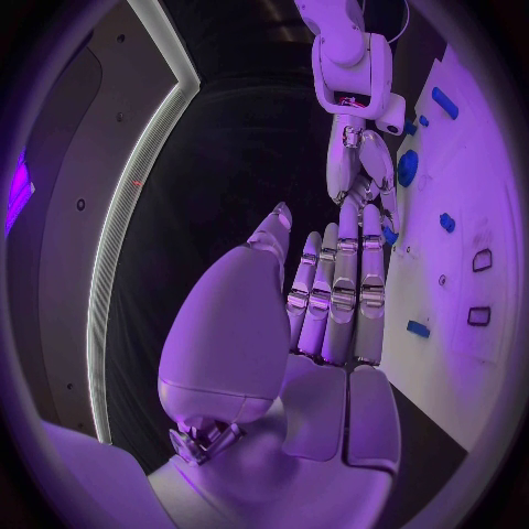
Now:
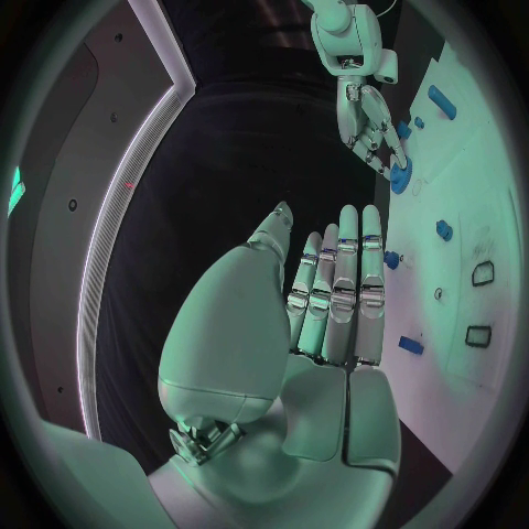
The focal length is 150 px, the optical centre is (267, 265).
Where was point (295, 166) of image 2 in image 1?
[303, 161]
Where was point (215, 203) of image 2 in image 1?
[224, 198]
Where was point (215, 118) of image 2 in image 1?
[220, 114]
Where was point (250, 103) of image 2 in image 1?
[255, 98]
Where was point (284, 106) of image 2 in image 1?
[290, 100]
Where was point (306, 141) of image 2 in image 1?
[313, 135]
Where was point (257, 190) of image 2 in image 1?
[265, 184]
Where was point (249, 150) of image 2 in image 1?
[256, 145]
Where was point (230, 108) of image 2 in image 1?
[236, 104]
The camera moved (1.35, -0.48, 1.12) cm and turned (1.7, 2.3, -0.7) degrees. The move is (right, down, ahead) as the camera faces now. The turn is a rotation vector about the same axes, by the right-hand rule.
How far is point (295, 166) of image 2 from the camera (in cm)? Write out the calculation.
Same point in image 1: (303, 161)
Lens distortion: too large to triangulate
Depth by eye ≈ 62.2 cm
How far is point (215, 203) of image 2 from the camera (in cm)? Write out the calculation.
Same point in image 1: (224, 198)
Lens distortion: too large to triangulate
Depth by eye ≈ 66.3 cm
